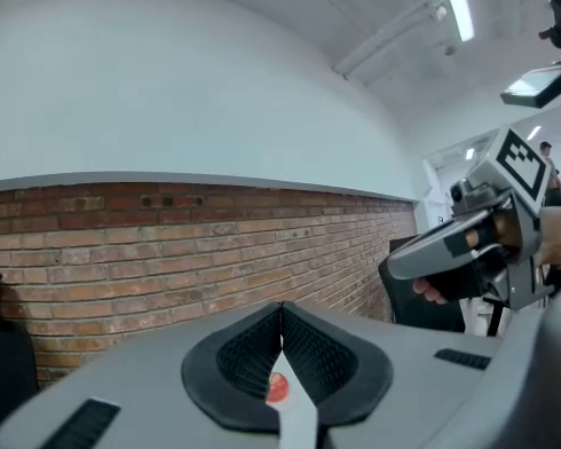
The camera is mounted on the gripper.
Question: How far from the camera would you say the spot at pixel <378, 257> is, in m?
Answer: 1.38 m

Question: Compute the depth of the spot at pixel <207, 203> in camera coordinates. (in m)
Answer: 0.64 m

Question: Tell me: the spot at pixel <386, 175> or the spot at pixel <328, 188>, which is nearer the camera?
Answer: the spot at pixel <328, 188>

